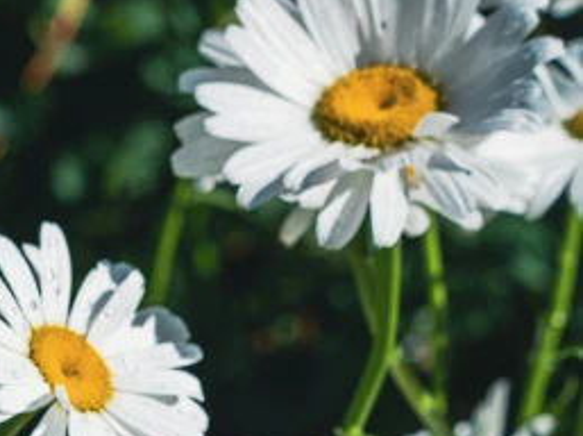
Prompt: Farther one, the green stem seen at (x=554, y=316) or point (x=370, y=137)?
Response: the green stem seen at (x=554, y=316)

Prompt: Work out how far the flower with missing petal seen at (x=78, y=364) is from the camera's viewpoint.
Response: 52.3 centimeters

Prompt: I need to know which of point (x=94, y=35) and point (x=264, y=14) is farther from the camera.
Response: point (x=94, y=35)

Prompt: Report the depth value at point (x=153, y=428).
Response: 51.7 centimeters

